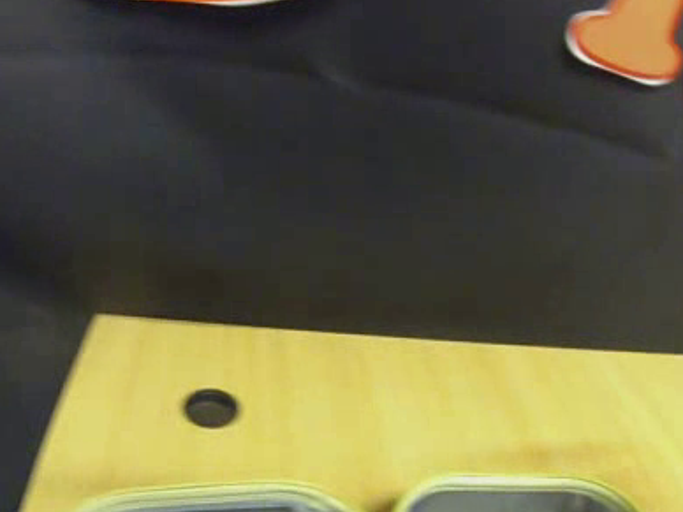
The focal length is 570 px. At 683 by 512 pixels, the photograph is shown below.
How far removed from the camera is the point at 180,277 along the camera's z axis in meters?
0.559

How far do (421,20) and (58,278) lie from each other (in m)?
0.449

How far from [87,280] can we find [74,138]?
17.9 cm

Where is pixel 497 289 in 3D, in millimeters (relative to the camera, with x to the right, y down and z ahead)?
(177, 40, 620)

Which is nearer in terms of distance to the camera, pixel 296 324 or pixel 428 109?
pixel 428 109

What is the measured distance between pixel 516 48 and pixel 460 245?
0.776 ft

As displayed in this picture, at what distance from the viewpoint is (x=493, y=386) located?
623 mm

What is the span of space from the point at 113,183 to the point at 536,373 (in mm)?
542

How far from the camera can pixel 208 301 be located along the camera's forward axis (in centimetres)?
58.3

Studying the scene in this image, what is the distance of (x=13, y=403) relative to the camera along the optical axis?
572 mm

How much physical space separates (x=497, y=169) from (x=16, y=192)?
18.02 inches

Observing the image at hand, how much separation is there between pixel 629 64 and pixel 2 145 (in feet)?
1.913

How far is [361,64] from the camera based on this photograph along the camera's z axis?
0.447m

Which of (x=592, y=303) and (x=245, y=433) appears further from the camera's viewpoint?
(x=592, y=303)

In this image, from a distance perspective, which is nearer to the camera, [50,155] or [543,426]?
[50,155]

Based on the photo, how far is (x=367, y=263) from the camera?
0.579 m

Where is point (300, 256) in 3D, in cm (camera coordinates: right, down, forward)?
(-4.2, 0.0, 56.5)

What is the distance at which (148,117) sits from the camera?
1.470 ft

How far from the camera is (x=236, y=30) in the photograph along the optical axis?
1.362ft

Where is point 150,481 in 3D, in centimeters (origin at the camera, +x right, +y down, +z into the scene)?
(-16.3, 21.3, 42.2)

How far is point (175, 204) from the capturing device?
1.669ft
